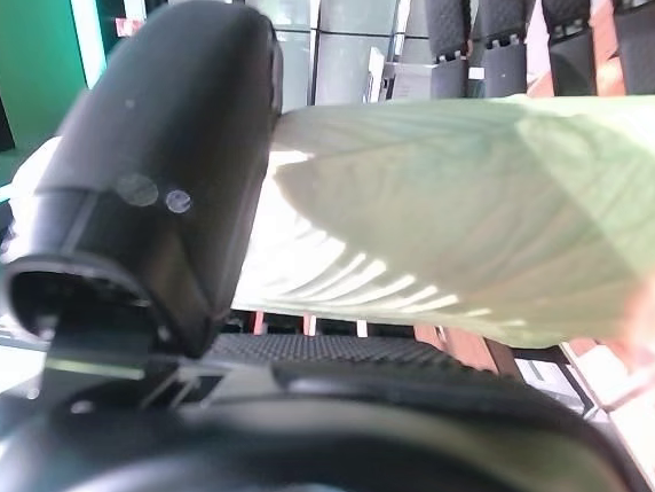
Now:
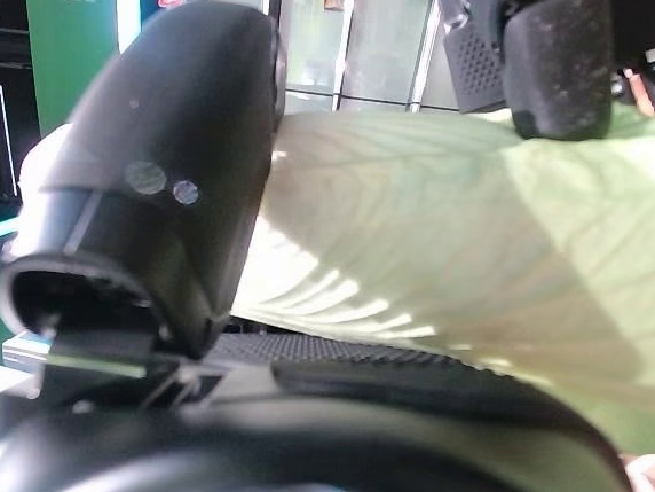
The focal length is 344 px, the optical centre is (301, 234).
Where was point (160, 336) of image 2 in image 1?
on the gripper
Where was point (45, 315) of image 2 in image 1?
on the gripper
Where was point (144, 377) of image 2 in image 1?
on the gripper
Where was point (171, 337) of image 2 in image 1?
on the gripper
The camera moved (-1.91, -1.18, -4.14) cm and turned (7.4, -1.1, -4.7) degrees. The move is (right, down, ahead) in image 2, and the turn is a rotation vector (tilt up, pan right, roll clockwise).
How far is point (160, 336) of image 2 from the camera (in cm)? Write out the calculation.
Same point in image 1: it moves with the camera, so can't triangulate
Estimated depth ≈ 5.6 cm
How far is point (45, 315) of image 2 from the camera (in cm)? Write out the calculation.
Same point in image 1: it moves with the camera, so can't triangulate
Estimated depth ≈ 5.8 cm
